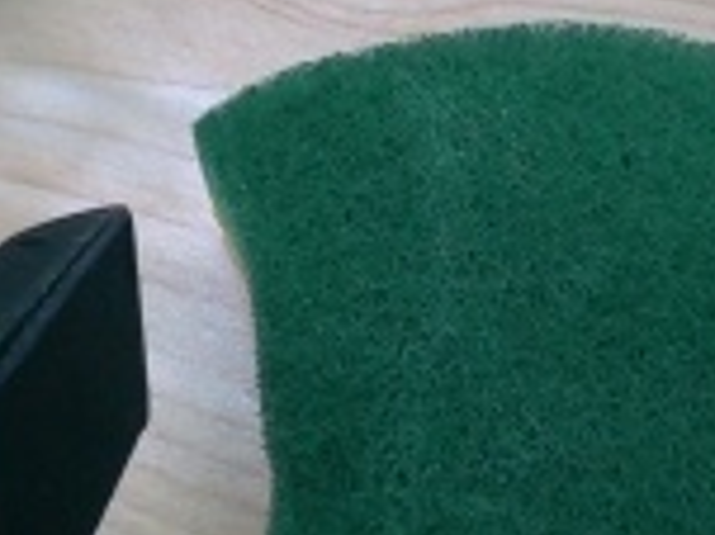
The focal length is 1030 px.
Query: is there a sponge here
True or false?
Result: True
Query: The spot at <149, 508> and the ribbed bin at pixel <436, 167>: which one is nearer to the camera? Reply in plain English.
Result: I can't tell, because I don't see any ribbed bin.
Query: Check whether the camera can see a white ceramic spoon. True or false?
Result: False
